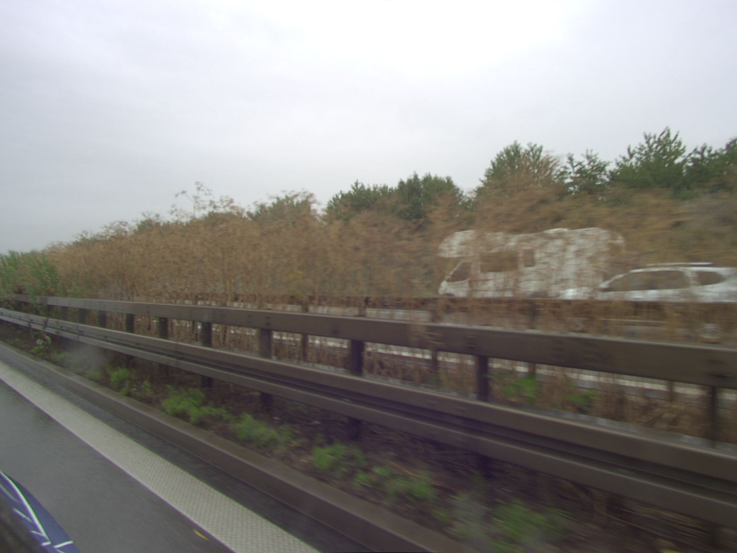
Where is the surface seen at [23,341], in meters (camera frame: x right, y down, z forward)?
(-8.04, 1.47, 11.15)

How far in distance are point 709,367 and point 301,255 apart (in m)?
4.82

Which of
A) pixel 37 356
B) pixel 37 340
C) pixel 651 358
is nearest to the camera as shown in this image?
pixel 651 358

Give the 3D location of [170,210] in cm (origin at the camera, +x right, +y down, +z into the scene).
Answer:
(-356, -116, 847)

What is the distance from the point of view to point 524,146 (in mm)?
3245

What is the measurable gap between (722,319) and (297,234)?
4343 millimetres

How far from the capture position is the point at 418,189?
40.0 metres

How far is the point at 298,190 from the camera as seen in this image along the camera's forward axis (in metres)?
5.69

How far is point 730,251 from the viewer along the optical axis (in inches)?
113

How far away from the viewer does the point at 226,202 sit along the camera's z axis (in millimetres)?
6709

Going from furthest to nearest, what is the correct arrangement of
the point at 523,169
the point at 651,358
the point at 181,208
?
the point at 181,208 > the point at 523,169 > the point at 651,358

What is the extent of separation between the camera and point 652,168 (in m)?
28.4

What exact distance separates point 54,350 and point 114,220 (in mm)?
2737

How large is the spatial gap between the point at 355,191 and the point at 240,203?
39.2 m

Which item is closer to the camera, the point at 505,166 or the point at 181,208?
the point at 505,166

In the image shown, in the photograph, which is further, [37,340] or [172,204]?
[37,340]

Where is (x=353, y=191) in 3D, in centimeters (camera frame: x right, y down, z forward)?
(-146, -809, 4509)

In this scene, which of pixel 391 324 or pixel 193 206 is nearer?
pixel 391 324

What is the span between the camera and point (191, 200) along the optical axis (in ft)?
29.4

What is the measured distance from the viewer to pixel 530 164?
3.46 m

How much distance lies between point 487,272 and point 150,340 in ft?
31.5

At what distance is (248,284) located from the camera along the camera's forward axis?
6881 mm

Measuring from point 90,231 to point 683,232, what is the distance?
11.9 m
